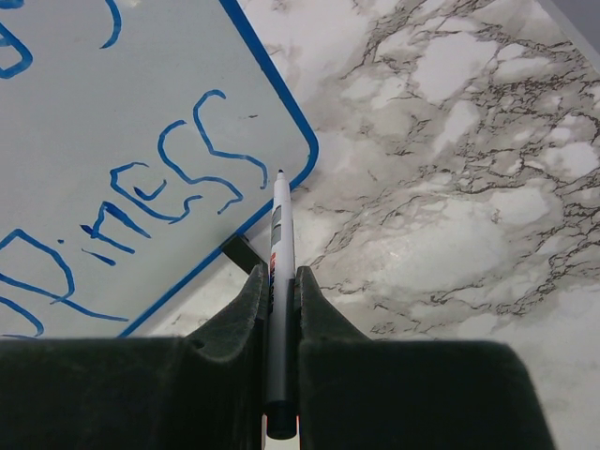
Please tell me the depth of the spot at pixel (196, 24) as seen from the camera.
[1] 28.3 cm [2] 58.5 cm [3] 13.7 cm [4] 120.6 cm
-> [3] 13.7 cm
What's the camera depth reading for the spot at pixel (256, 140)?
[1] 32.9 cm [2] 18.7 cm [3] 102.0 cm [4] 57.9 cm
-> [2] 18.7 cm
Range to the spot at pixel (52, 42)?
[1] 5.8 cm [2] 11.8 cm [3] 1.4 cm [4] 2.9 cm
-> [2] 11.8 cm
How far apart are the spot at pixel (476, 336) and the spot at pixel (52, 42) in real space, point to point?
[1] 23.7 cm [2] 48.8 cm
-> [1] 23.7 cm
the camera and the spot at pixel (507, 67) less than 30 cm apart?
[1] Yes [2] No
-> [1] Yes
